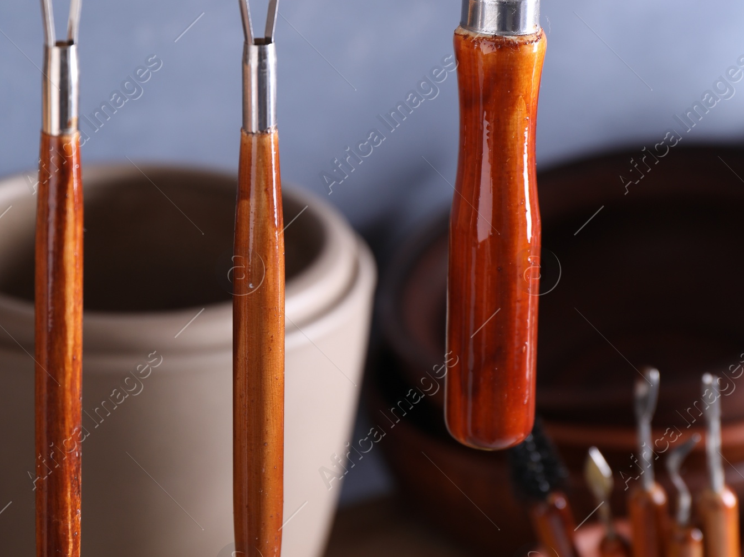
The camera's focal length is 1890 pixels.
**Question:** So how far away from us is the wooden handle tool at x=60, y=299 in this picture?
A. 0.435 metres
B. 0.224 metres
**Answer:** A. 0.435 metres

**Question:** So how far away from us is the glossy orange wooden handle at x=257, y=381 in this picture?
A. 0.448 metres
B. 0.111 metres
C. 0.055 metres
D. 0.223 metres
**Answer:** A. 0.448 metres

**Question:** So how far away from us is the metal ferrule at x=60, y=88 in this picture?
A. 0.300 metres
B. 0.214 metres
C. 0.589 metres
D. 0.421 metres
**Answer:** D. 0.421 metres

